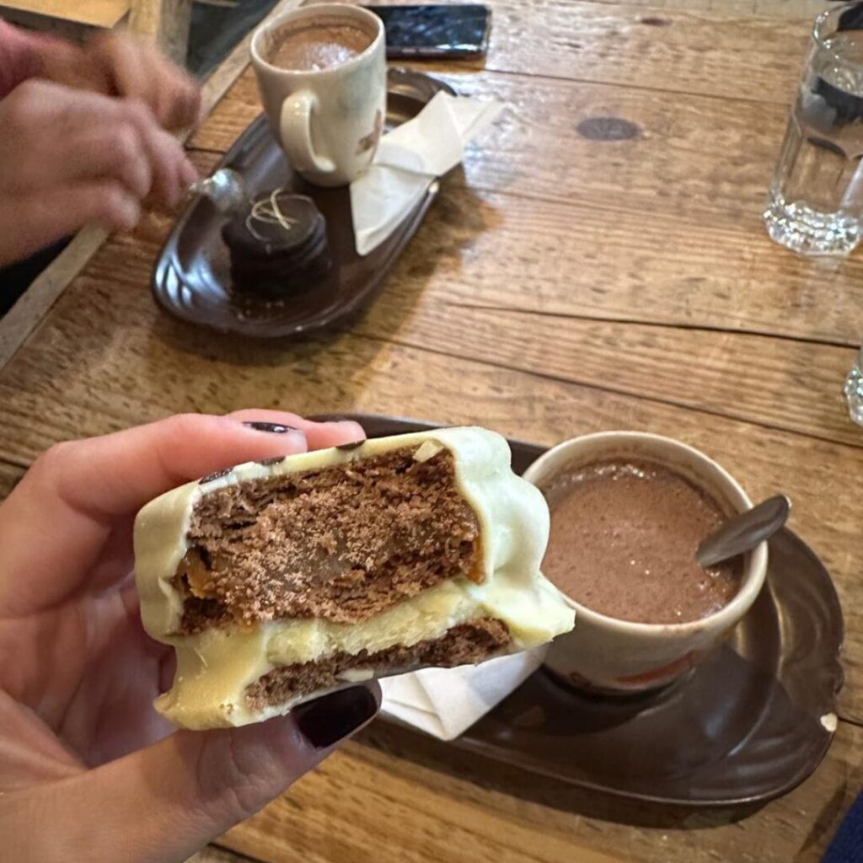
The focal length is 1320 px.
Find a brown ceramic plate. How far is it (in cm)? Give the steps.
Location: (695, 715)
Endpoints: (454, 742), (837, 690)
Span in pixels = √((837 − 454)² + (742 − 690)²) = 387 px
Physical span ≈ 15.8 cm
Distance = focal length × physical span ÷ span in pixels = 1320 × 15.8 ÷ 387 = 53.9 cm
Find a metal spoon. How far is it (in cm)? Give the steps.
Location: (744, 531)
Endpoints: (697, 560), (790, 501)
Span in pixels = √((790 − 697)² + (560 − 501)²) = 110 px
Physical span ≈ 4.4 cm
Distance = focal length × physical span ÷ span in pixels = 1320 × 4.4 ÷ 110 = 52.8 cm
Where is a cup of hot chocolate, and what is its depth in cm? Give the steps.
Location: (641, 559)
Endpoints: (625, 431), (654, 685)
Span in pixels = √((654 − 625)² + (685 − 431)²) = 256 px
Physical span ≈ 10.4 cm
Distance = focal length × physical span ÷ span in pixels = 1320 × 10.4 ÷ 256 = 53.6 cm
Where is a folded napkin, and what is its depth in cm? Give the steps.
Location: (415, 164)
Endpoints: (354, 233), (471, 99)
Span in pixels = √((471 − 354)² + (233 − 99)²) = 178 px
Physical span ≈ 10.4 cm
Distance = focal length × physical span ÷ span in pixels = 1320 × 10.4 ÷ 178 = 77.1 cm
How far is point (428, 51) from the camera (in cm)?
85.3
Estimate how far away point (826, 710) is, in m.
0.53
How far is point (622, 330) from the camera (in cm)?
68.9
